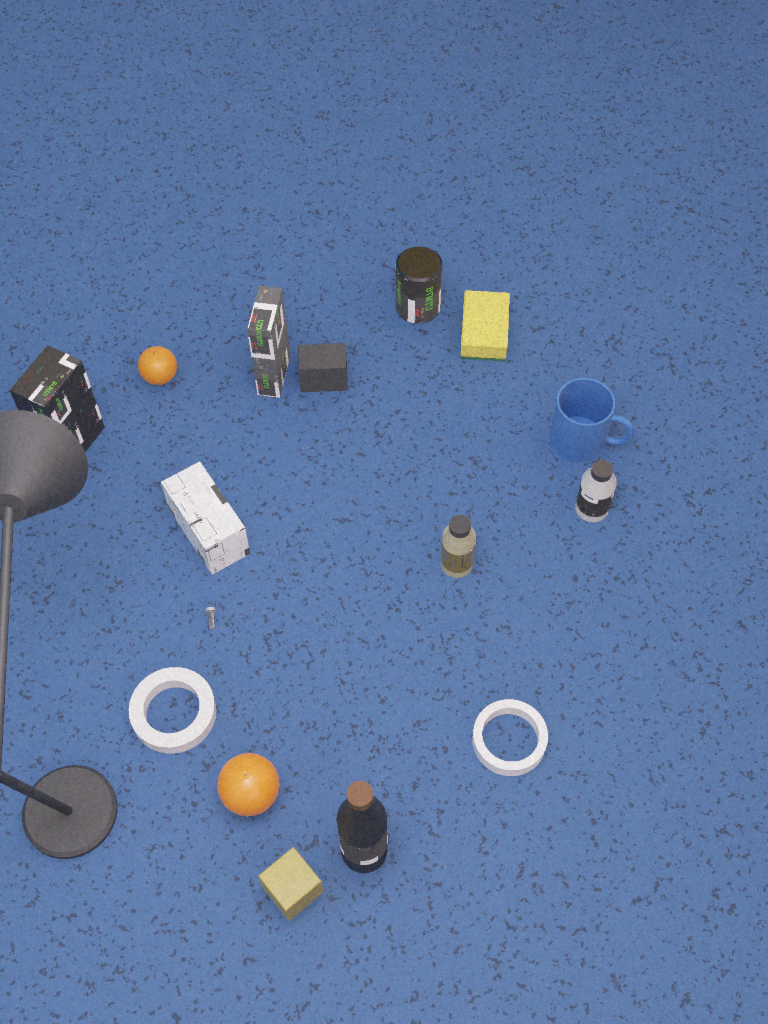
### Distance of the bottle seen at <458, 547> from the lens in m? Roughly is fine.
1.7 m

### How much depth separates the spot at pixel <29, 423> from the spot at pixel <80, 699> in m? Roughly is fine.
0.3 m

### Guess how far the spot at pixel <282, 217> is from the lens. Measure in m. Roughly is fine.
2.2 m

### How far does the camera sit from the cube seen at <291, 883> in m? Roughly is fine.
1.5 m

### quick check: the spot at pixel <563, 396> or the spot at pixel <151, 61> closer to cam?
the spot at pixel <563, 396>

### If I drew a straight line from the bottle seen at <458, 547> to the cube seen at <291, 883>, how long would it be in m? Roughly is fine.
0.5 m

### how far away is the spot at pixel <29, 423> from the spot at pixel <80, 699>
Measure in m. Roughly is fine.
0.5 m

